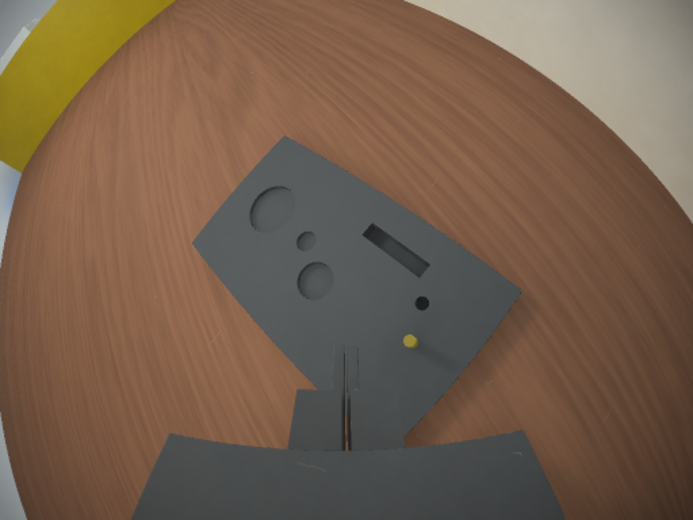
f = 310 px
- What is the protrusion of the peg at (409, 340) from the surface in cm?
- About 1.8 cm.
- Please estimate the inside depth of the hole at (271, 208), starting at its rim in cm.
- About 0.4 cm.
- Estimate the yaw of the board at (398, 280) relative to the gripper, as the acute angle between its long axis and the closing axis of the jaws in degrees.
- About 43°.
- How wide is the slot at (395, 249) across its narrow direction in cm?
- About 1.0 cm.
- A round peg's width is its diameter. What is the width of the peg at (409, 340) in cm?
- About 0.6 cm.
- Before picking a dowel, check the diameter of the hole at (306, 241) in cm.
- About 1.4 cm.
